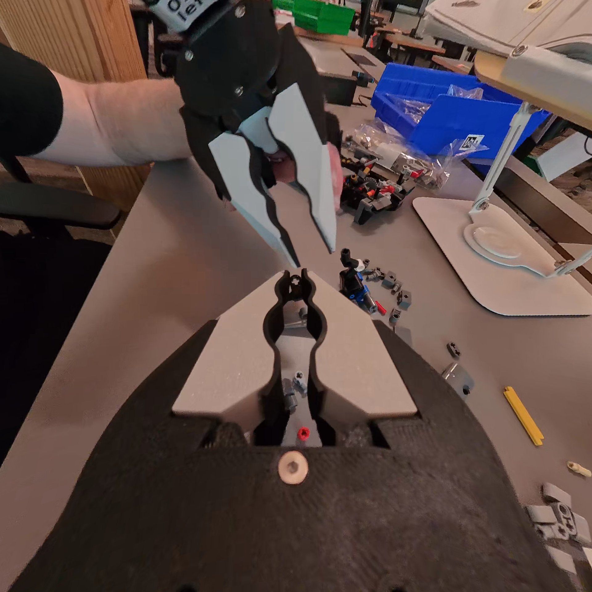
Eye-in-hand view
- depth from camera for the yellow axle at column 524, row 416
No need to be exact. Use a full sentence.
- The yellow axle at column 524, row 416 sits 8 inches from the camera.
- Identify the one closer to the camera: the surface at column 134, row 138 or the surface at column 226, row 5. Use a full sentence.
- Checking the surface at column 134, row 138 against the surface at column 226, row 5, the one with less depth is the surface at column 226, row 5.
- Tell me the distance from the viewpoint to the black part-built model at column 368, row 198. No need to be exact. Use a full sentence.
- In camera coordinates, the black part-built model at column 368, row 198 has a depth of 13 inches.
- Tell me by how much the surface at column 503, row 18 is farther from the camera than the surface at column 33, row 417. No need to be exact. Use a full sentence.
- The depth gap between the surface at column 33, row 417 and the farther surface at column 503, row 18 is 5 inches.
